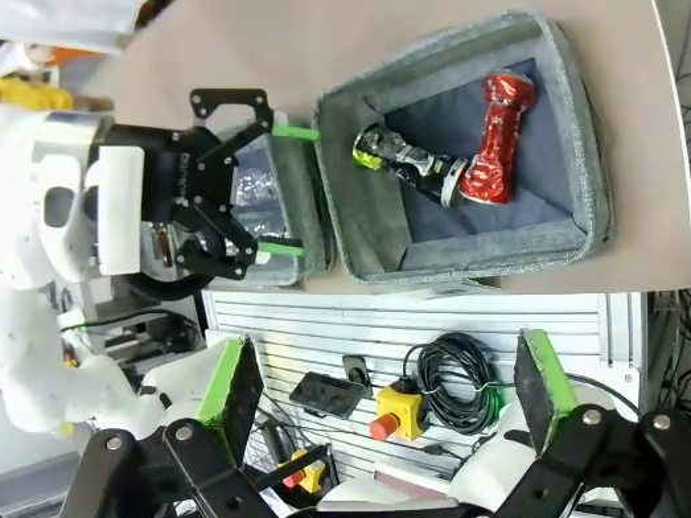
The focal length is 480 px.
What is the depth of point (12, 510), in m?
3.032
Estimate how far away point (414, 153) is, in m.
0.507
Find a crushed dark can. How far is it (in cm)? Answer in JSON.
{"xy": [381, 149], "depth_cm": 52.6}
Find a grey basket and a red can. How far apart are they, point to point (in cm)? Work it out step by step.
Grey basket: pixel (395, 235), depth ≈ 58.1 cm
Red can: pixel (486, 183), depth ≈ 45.1 cm
Difference in the image plane ≈ 9.9 cm
Depth difference = 58.1 − 45.1 = 13.0 cm
Distance = √(difference in the image plane² + depth difference²) = √(9.9² + 13.0²) = 16.3 cm
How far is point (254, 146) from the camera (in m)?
0.728
